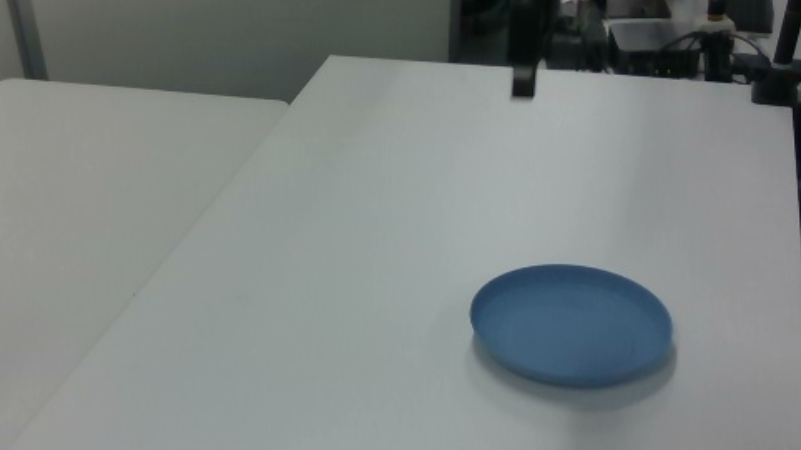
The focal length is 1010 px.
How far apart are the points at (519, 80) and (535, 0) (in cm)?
8.1
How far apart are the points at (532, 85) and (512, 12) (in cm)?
8.2
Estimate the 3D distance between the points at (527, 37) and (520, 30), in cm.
0.8
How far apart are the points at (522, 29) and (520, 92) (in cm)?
7.0
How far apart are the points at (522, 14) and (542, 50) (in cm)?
14.0
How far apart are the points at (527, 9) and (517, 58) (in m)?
0.045
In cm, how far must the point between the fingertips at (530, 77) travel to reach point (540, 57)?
4.4
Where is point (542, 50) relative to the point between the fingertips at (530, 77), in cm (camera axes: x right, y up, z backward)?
1.8, 3.3, -2.4
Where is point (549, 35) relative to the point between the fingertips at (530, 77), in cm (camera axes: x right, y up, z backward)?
2.1, 4.5, -1.2
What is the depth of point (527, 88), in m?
0.948
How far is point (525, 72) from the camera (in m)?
0.939
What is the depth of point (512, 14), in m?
0.897
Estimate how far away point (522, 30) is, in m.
0.901
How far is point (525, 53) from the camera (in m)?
0.915
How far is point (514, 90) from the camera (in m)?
0.954
